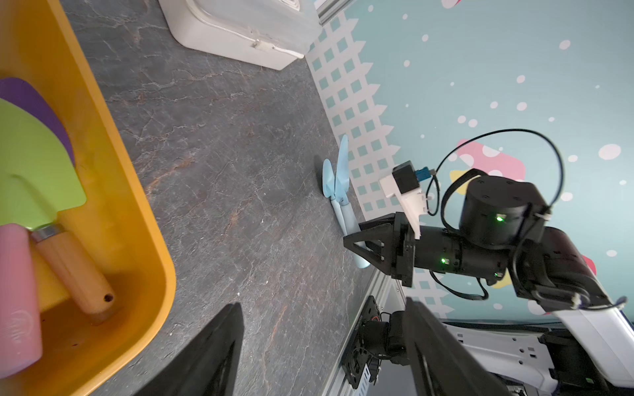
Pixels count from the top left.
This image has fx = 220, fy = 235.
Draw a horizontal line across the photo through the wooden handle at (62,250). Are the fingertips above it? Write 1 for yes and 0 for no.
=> 0
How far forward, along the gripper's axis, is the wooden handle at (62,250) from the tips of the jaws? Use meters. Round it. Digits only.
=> 0.08
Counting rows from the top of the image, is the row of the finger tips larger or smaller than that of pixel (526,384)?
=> smaller
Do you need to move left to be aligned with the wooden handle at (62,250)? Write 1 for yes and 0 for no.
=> 1
